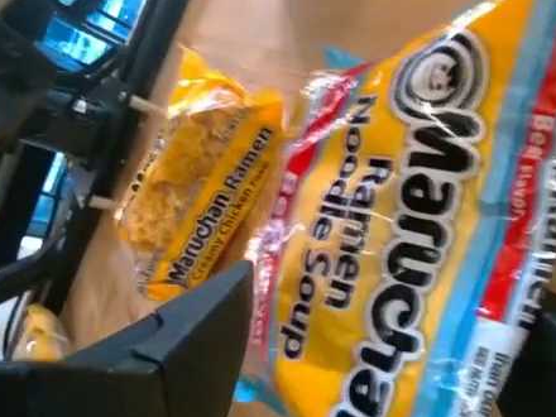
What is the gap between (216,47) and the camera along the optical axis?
1.117ft

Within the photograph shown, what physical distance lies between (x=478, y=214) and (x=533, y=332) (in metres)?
0.023

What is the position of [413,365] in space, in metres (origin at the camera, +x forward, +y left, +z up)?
(0.076, -0.026, -0.030)

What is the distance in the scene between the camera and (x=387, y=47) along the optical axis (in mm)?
183

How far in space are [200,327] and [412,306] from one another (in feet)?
0.132

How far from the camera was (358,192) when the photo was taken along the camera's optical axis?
0.093m

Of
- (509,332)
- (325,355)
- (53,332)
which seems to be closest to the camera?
(509,332)

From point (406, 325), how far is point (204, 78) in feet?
0.729

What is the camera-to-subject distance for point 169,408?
63mm

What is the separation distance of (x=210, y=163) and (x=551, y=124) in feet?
0.593

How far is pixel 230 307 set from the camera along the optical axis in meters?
0.087

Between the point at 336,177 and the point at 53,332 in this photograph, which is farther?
the point at 53,332

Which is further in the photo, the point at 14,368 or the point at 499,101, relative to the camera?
the point at 499,101

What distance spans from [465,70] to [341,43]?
14.4cm

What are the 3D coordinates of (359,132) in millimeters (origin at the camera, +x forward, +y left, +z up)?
(98, -20, 19)

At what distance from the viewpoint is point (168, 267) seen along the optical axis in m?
0.241

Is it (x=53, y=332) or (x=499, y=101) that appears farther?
(x=53, y=332)

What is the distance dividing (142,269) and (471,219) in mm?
207

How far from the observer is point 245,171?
23.4 cm

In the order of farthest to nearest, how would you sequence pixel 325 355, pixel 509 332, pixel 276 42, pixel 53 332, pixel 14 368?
pixel 53 332 > pixel 276 42 > pixel 325 355 > pixel 509 332 > pixel 14 368

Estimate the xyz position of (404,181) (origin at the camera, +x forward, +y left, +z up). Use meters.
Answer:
(0.085, -0.027, 0.006)

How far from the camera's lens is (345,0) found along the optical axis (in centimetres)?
21.8

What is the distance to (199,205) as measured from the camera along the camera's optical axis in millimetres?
234
